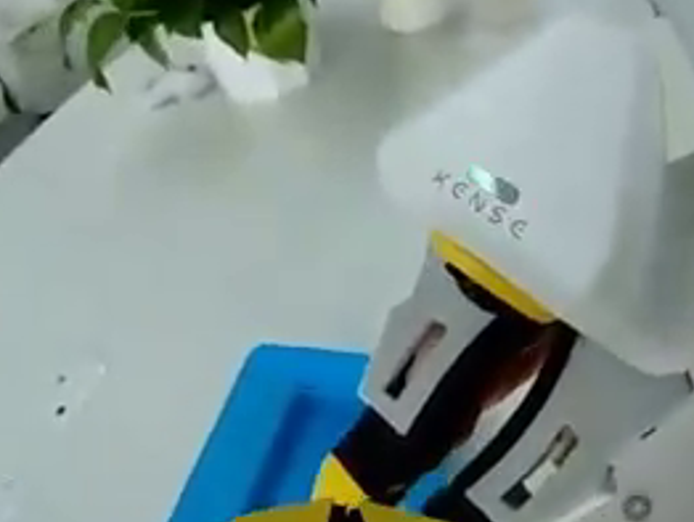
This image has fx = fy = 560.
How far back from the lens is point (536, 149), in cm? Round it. 8 cm
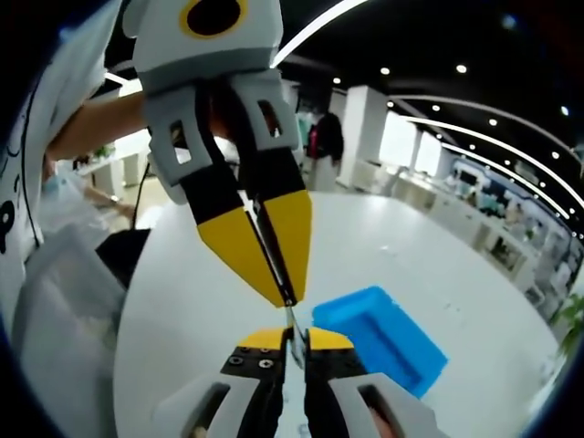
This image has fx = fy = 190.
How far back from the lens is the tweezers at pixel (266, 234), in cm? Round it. 9 cm
